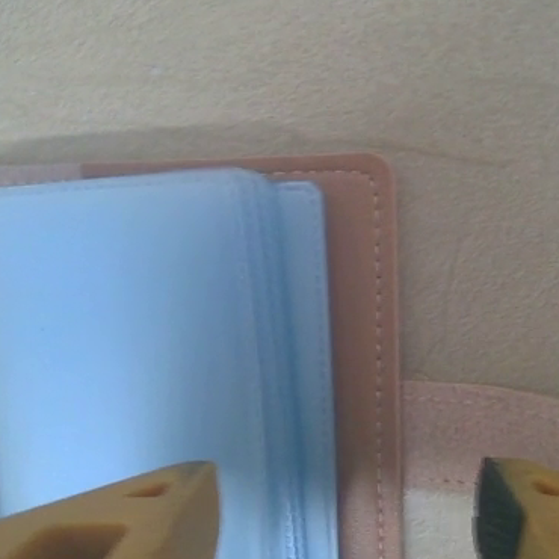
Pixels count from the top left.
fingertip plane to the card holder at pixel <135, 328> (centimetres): 1.9
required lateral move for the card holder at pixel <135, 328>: left
